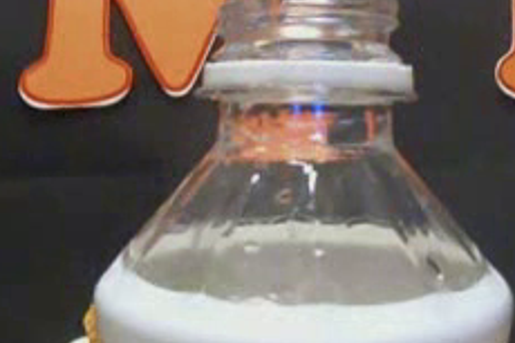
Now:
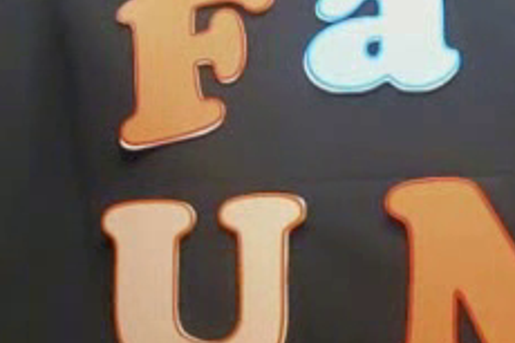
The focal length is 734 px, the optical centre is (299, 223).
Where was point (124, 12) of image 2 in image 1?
out of view
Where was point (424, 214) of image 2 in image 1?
out of view
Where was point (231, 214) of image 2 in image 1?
out of view
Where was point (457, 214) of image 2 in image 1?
out of view
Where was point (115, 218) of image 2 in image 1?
out of view
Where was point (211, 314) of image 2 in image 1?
out of view
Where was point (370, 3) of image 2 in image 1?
out of view
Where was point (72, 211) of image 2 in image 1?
out of view
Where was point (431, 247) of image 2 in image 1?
out of view
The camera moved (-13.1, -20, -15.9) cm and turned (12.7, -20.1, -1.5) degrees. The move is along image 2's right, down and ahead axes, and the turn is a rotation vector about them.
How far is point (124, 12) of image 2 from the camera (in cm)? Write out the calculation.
Same point in image 1: out of view, so can't triangulate
Depth: about 118.7 cm
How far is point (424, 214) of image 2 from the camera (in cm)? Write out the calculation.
Same point in image 1: out of view, so can't triangulate
Depth: about 93.7 cm
